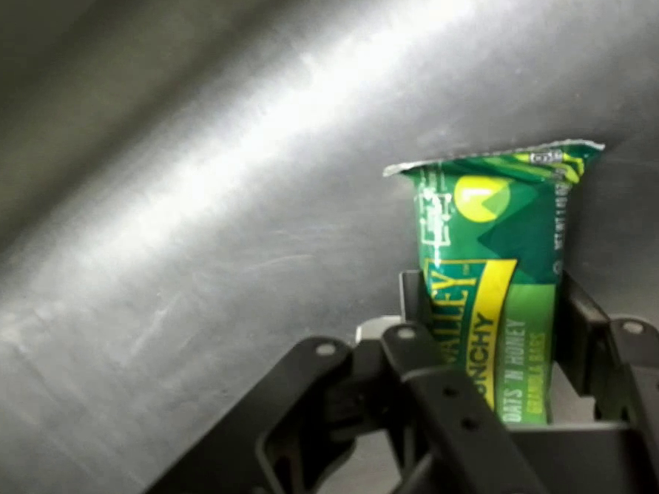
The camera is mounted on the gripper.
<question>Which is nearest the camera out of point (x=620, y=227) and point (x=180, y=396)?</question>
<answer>point (x=620, y=227)</answer>
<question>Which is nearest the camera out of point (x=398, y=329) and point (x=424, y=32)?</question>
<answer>point (x=398, y=329)</answer>
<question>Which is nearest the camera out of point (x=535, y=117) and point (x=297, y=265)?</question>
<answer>point (x=535, y=117)</answer>
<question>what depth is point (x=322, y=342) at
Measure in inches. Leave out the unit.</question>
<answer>4.8</answer>
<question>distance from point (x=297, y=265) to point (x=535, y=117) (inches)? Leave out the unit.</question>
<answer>3.6</answer>
